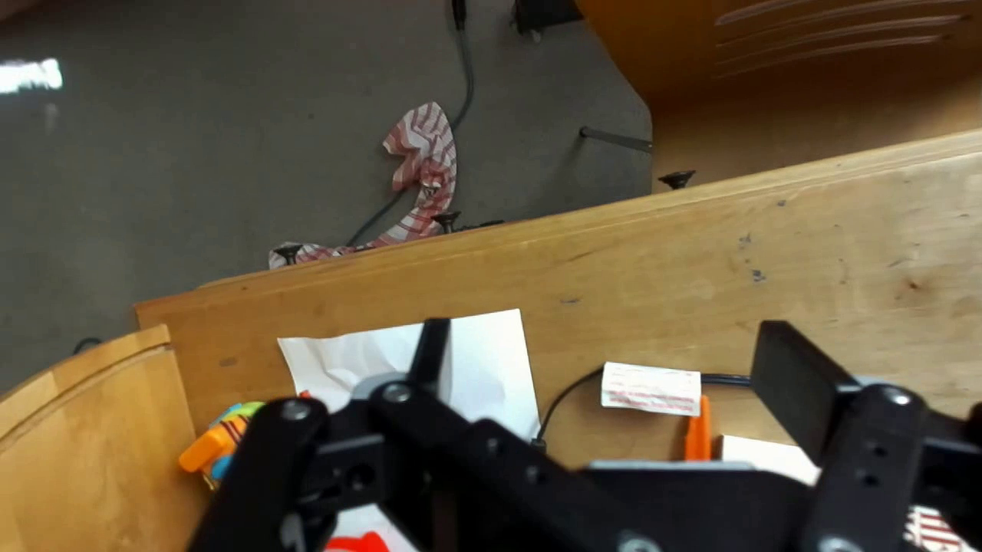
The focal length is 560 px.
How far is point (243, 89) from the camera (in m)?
1.36
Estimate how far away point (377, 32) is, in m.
1.25
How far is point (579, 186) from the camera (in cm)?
114.5
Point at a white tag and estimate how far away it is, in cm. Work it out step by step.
Pixel: (653, 389)
Endpoints: (601, 383), (700, 394)
Apparent span = √((700 − 601)² + (394 − 383)²) = 100 px
True span ≈ 6.5 cm
Distance from the camera = focal length × true span / apparent span = 560 × 6.5 / 100 = 36.4 cm
